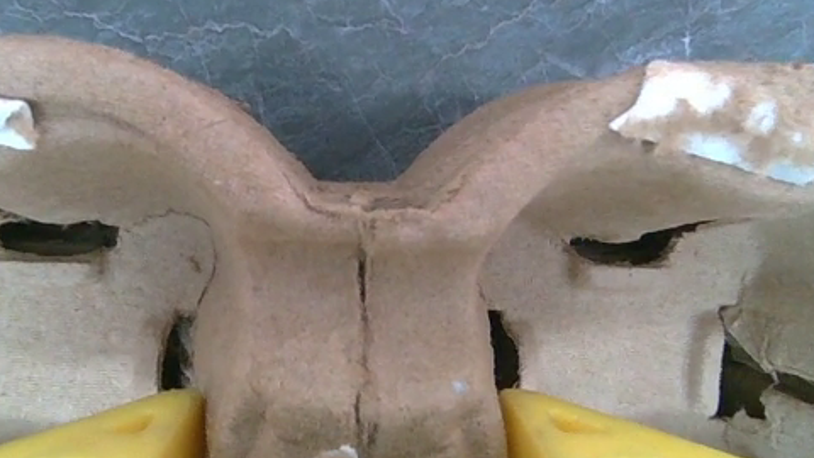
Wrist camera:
[INFO] in-plane offset from the gripper's centerline to the brown cardboard carrier at (338, 301): 0.2 centimetres to the left, then 2.7 centimetres up
